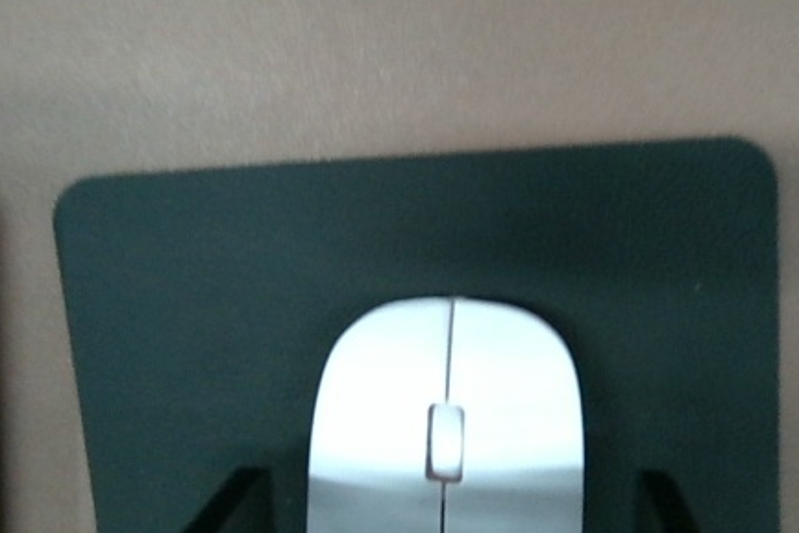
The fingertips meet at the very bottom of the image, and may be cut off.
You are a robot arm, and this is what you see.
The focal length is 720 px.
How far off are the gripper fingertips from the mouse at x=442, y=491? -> 0.8 in.
